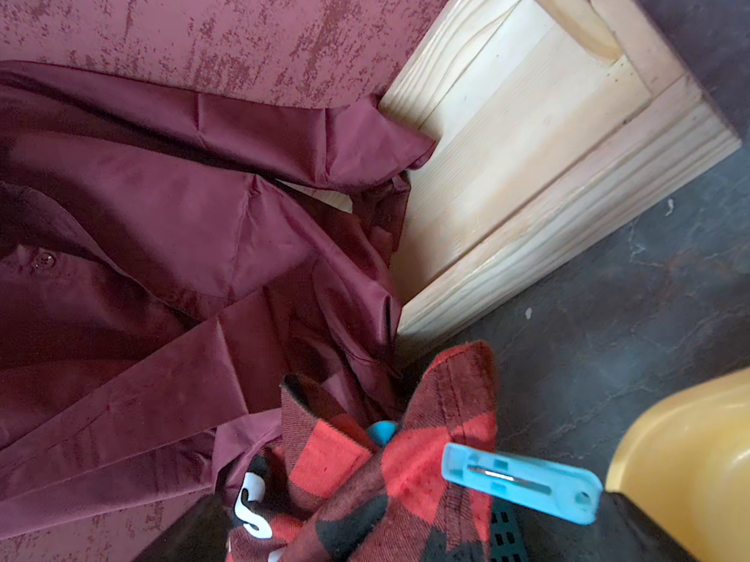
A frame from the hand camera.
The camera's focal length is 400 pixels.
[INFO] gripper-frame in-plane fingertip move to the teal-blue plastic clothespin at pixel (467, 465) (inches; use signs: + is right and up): +0.8, -1.0
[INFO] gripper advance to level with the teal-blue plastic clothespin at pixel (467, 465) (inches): 1.5
